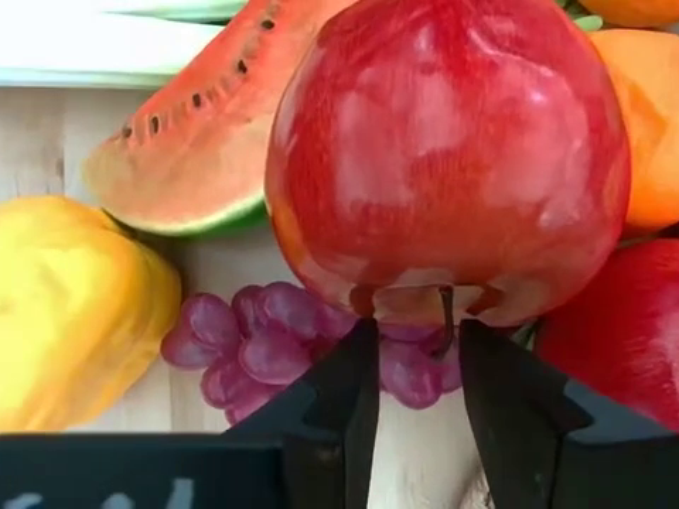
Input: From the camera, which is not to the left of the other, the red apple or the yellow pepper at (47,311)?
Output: the red apple
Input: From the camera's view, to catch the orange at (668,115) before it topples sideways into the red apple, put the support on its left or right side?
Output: left
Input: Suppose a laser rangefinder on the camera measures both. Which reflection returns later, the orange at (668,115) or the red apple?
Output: the orange
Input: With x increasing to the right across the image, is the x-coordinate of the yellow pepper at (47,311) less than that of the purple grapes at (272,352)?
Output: yes
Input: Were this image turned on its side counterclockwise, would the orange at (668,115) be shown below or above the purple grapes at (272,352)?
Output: above
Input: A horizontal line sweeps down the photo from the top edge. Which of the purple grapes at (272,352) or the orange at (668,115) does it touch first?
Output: the orange
